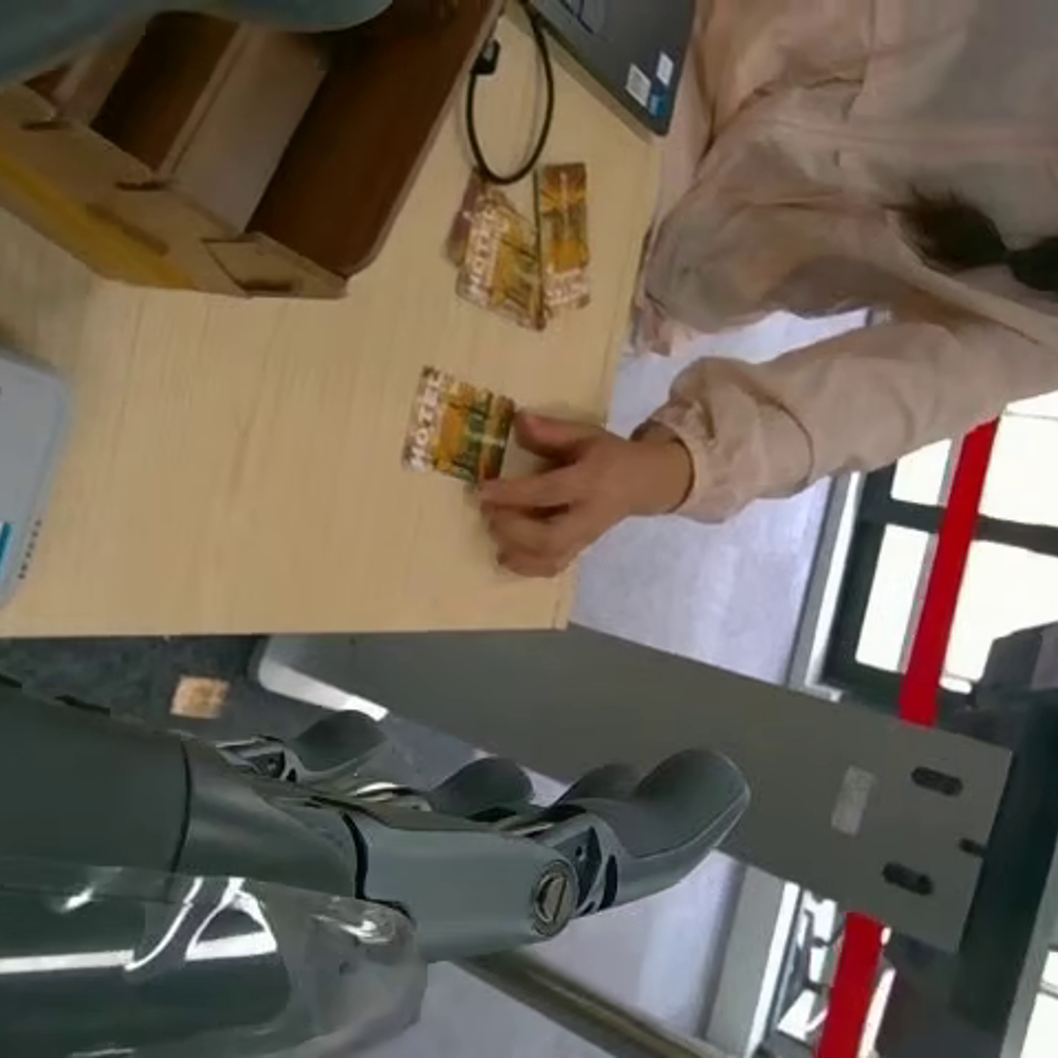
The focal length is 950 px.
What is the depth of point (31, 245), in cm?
32.5
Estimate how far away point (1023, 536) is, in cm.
308.5
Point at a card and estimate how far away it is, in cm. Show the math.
Location: (455, 426)
Edges: (450, 478), (477, 387)
Span in the image = sqrt((477 - 450)**2 + (478 - 387)**2) = 95 px
Real span ~ 5.4 cm
Distance from the camera = focal length * real span / span in the image = 950 * 5.4 / 95 = 54.0 cm
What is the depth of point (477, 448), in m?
0.547
